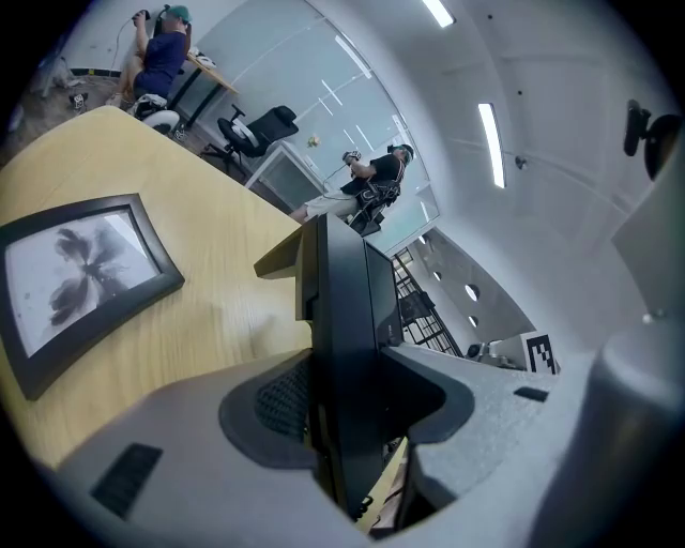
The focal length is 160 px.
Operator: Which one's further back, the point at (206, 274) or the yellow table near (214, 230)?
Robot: yellow table near (214, 230)
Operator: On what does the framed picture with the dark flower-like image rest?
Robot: On the wooden table
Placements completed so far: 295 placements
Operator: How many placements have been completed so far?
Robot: 295 placements
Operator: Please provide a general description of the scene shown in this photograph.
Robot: A wide-angle view shows a gripper holding a dark, frame-like object above a light wooden table, on which a framed picture of a dark flower-like shape also rests. In the background, two people wearing headgear occupy a bright indoor room with an office chair and glass partitions. Elongated ceiling lights illuminate the space.
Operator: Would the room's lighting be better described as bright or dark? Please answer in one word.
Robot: Bright
